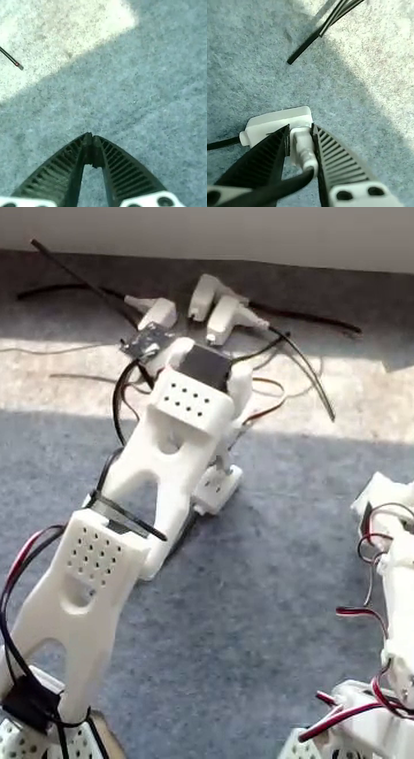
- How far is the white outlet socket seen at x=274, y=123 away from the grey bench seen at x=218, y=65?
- Looks like 5.7 cm.
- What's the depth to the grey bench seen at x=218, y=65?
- Around 13.7 cm.
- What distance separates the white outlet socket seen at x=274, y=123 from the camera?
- The camera is 14.1 cm from the white outlet socket seen at x=274, y=123.
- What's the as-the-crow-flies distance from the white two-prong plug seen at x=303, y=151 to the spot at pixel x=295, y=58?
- 7.1 cm
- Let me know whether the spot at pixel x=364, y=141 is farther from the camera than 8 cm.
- Yes
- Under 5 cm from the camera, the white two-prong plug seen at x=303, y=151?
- No
